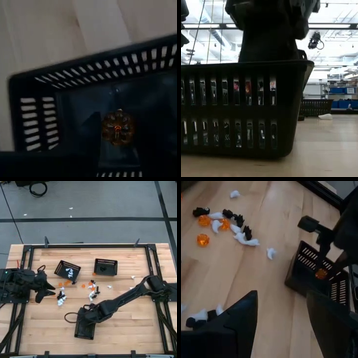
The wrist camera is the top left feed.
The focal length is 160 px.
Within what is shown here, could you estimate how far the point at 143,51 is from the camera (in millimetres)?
101

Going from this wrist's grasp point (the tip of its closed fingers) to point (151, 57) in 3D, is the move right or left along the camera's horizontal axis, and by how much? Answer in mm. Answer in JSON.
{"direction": "right", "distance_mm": 24}

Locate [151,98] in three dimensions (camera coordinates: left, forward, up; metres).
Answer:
(-0.057, 0.140, -0.009)

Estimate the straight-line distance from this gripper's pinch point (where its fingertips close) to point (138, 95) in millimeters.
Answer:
46

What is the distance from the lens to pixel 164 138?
0.06 meters

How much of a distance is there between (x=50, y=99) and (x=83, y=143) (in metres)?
0.11

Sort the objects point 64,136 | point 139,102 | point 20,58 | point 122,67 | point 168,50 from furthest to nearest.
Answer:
point 20,58, point 64,136, point 139,102, point 122,67, point 168,50

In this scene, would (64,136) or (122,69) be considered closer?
(122,69)

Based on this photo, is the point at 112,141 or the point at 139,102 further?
the point at 139,102

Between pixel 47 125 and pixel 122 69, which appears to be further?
pixel 47 125

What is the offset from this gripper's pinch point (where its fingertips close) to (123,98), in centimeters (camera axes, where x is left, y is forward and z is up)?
(-1.2, 4.1, 0.9)

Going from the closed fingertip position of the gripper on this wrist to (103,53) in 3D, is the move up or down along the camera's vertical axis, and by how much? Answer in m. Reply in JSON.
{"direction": "up", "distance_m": 0.042}

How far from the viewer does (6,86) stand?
0.669 feet

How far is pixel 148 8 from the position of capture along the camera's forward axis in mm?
146

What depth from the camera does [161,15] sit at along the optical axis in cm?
14.1

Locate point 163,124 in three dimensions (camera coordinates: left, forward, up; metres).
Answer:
(-0.066, 0.135, -0.032)

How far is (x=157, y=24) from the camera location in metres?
0.14

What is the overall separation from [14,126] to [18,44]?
113 millimetres

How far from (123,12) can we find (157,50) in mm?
76

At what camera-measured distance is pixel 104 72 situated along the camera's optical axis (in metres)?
0.13

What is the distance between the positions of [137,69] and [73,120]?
0.08 m

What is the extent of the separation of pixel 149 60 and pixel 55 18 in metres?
0.12

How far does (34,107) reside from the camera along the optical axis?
0.15 meters

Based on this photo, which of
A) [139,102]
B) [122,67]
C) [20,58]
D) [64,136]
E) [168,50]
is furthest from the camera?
[20,58]

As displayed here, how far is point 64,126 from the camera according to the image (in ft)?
0.56

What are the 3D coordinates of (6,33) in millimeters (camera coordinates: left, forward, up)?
(102, 208, 68)

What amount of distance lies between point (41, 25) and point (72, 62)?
3.92 inches
